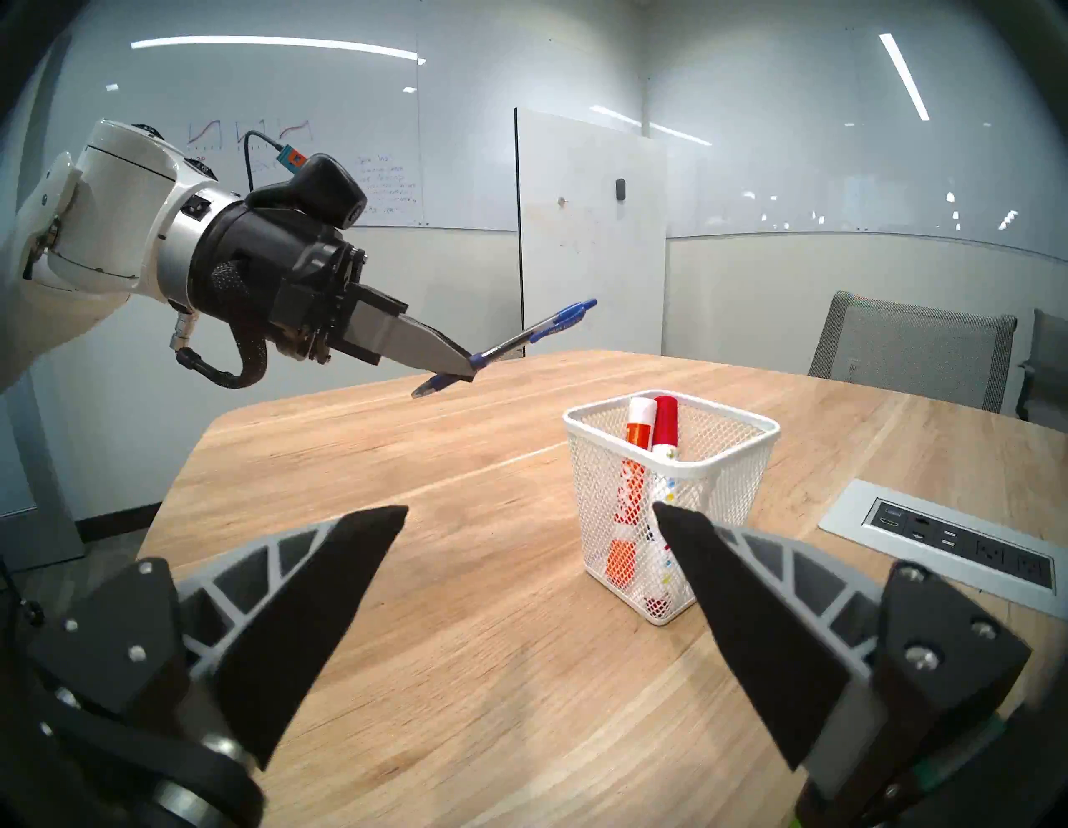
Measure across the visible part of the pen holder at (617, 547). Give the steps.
True size: about 13.7 cm
Edges: (608, 588), (683, 394)
Size in the image = sqrt((683 - 608)^2 + (588 - 394)^2) = 208 px
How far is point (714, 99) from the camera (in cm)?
229.4
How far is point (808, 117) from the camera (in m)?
1.90
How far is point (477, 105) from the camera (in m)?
1.99
